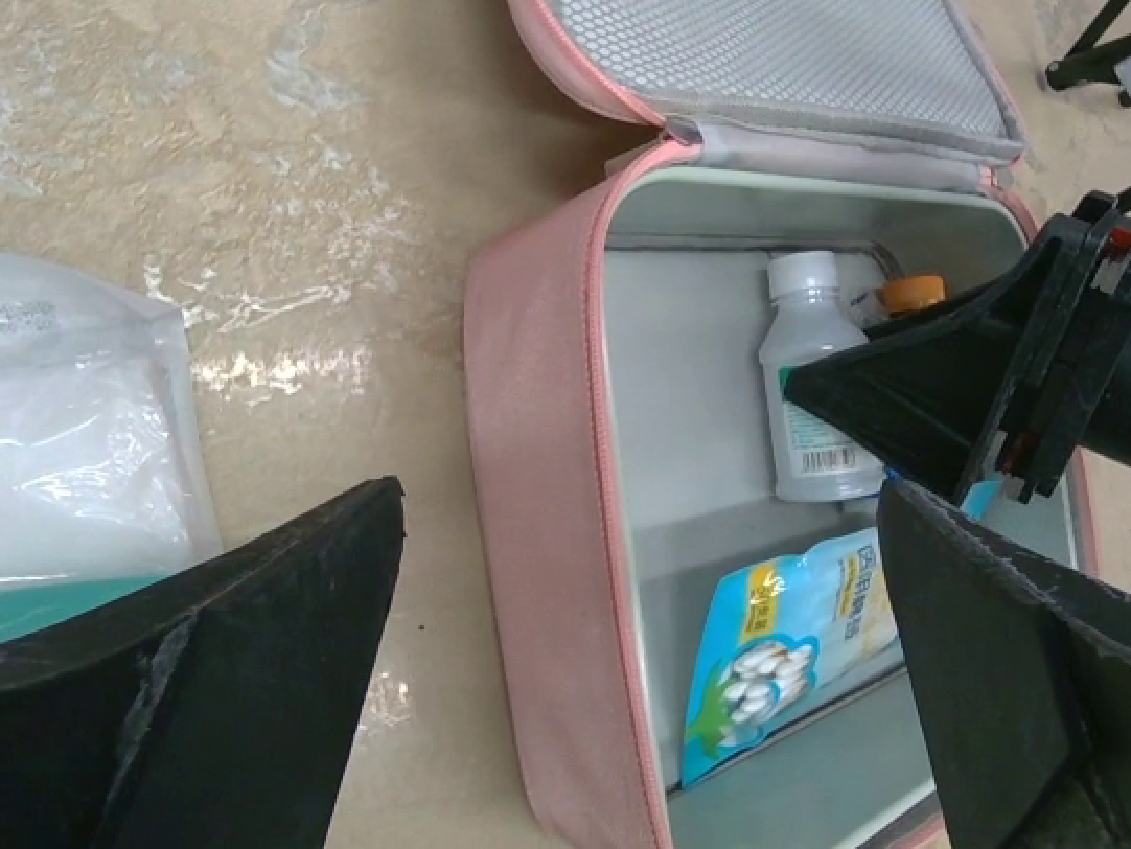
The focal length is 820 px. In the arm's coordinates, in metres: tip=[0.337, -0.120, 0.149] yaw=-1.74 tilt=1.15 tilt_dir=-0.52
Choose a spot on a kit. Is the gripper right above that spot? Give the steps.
Kit: pixel (745, 3)
Going straight down, the gripper lands at: (382, 501)
Error right in the picture ≈ 0.089 m
Error up in the picture ≈ 0.172 m
Picture right, in the arm's axes = (cos(yaw), sin(yaw)) = (cos(-1.74), sin(-1.74)) = (-0.168, -0.986)
Picture up, in the arm's axes = (-sin(yaw), cos(yaw)) = (0.986, -0.168)
Move = error right * picture right + error up * picture up = 0.089 * (-0.168, -0.986) + 0.172 * (0.986, -0.168) = (0.155, -0.117) m
Target = tip + move = (0.337, -0.120) + (0.155, -0.117) = (0.492, -0.237) m
Distance to move = sqrt(0.155^2 + (-0.117)^2) = 0.194 m
Lined up (within 0.02 m)? 0.194 >= 0.02, so no
